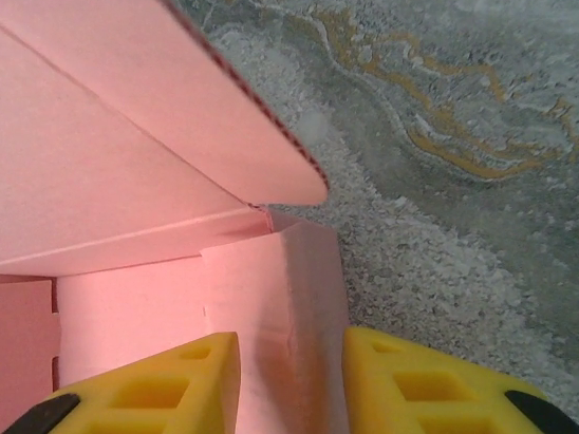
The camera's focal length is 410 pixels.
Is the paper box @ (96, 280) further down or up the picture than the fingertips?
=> up
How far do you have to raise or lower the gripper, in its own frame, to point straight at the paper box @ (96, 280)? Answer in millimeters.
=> down 43mm
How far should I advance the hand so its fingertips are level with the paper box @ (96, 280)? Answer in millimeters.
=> 83mm
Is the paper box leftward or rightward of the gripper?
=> left
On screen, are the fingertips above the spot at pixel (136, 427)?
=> yes
